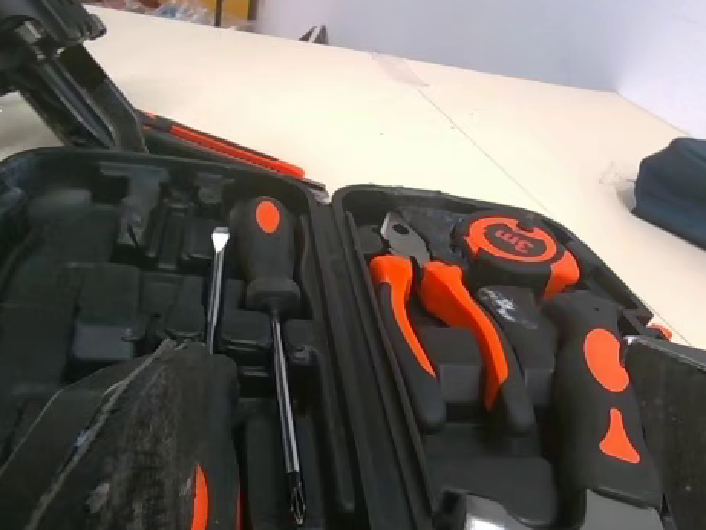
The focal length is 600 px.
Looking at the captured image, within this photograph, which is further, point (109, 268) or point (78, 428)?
point (109, 268)

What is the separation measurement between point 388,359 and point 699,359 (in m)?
0.13

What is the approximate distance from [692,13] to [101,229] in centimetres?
79.4

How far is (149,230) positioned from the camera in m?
0.26

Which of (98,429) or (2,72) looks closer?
(98,429)

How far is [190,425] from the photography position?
0.295ft

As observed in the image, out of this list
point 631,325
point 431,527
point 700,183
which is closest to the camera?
point 431,527

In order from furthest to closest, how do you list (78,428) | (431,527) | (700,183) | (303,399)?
(700,183), (303,399), (431,527), (78,428)

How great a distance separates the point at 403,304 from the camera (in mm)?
242

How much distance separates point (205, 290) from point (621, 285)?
0.646 ft

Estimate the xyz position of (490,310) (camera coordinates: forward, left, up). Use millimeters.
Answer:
(251, -58, -19)

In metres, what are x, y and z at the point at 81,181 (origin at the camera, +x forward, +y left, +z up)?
(0.282, 0.124, 0.038)

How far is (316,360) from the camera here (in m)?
0.20

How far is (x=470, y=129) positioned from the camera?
567 millimetres

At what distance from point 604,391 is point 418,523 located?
0.302ft

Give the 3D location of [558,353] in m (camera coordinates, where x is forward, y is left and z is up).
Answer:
(0.233, -0.081, -0.035)

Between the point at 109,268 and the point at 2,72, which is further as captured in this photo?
the point at 2,72

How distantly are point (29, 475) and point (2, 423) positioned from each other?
135 millimetres

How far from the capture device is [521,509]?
17.3 centimetres

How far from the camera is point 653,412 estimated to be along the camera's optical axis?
0.292 feet

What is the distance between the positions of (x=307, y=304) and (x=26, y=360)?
9.5 cm

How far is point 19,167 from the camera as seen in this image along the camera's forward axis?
26.3 cm

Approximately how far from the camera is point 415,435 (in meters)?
0.17
